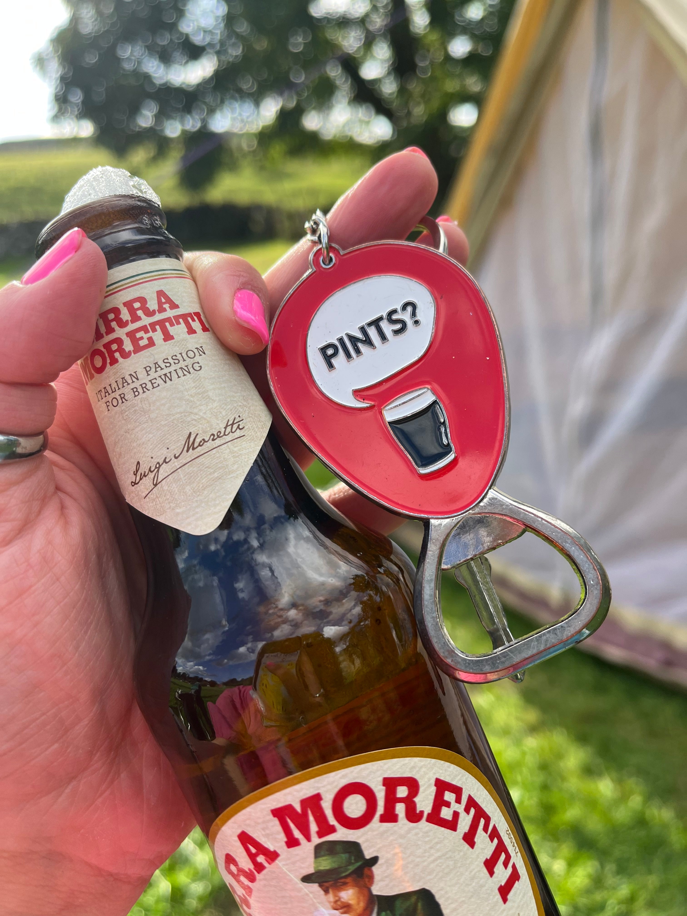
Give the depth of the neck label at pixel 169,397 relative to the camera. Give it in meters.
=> 0.192 m.
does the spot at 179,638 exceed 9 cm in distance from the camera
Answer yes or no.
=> Yes.
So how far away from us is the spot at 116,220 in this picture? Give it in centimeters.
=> Approximately 19.9 cm.
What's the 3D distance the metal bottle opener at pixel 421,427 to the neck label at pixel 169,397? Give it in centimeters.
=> It comes to 4.9 cm.
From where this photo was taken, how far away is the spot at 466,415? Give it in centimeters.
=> Roughly 20.2 cm from the viewpoint.
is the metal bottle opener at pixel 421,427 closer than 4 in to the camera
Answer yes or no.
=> No.
